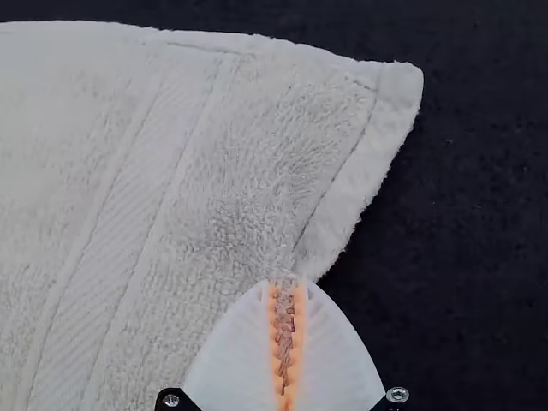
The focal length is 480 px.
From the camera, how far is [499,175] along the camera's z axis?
0.139 m

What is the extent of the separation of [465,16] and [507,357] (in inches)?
5.42

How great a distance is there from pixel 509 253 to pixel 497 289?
0.49 inches

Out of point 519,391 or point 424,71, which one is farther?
point 424,71

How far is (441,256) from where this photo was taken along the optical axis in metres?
0.132

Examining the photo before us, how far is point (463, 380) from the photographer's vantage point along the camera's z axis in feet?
0.380

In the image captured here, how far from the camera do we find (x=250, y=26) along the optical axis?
176mm

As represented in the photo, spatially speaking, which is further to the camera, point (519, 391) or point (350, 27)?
point (350, 27)

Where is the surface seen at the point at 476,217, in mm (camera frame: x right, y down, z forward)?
(61, 1, 135)

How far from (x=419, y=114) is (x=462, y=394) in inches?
3.66

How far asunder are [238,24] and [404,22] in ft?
0.222

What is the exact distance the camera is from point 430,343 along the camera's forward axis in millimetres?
122

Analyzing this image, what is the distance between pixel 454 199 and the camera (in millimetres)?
138

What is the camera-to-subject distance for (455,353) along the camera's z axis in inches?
4.72

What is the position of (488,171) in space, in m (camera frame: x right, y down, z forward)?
(0.068, -0.014, 0.141)

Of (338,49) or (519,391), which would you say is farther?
(338,49)

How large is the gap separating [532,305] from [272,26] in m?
0.140

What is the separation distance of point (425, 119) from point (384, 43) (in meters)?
0.038

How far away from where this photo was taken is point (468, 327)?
4.81 inches

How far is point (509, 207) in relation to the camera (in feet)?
0.442

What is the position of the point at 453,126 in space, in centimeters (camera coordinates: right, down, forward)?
(5.9, -3.0, 14.9)
